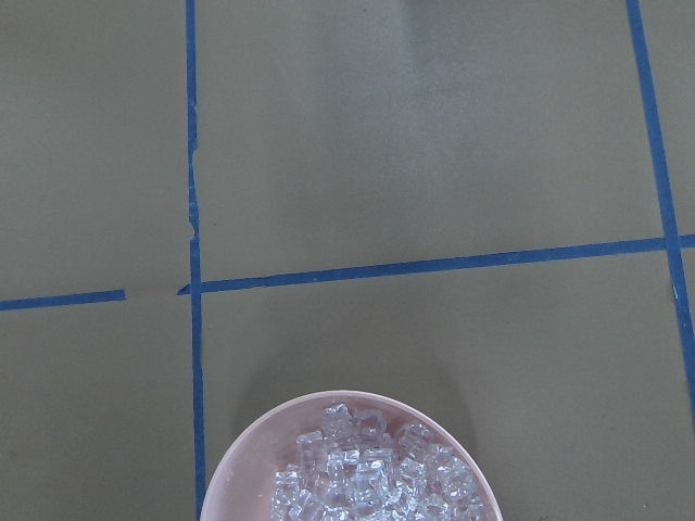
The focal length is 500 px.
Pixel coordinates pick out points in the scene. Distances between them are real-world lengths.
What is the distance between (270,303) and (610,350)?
0.285m

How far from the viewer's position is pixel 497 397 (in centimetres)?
40.8

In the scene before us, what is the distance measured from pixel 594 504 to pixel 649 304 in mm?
161

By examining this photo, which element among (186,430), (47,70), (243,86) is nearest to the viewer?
(186,430)

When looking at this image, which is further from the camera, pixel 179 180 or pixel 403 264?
pixel 179 180

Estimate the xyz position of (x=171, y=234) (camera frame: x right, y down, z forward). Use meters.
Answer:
(-0.169, -0.023, 0.479)

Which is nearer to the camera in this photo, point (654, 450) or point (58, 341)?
point (654, 450)

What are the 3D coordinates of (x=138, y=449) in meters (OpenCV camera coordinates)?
(-0.192, 0.175, 0.458)

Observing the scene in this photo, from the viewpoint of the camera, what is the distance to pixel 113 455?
0.462m

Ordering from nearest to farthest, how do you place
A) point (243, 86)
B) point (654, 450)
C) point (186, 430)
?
point (654, 450) < point (186, 430) < point (243, 86)

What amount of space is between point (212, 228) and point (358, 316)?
16.2cm

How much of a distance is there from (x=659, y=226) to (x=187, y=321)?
0.412m

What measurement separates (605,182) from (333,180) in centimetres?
22.9

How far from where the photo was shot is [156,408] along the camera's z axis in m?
0.460

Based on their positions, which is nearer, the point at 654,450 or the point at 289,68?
the point at 654,450

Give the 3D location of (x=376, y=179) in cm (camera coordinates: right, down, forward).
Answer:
(2.5, -7.1, 44.8)

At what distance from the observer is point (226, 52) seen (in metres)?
0.492

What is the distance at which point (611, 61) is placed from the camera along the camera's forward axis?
1.390ft

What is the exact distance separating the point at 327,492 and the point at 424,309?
0.163 meters

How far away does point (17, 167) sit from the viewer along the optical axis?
1.705 ft

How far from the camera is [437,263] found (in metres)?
0.430

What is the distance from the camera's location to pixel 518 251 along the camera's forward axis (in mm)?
419

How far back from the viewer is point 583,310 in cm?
40.4
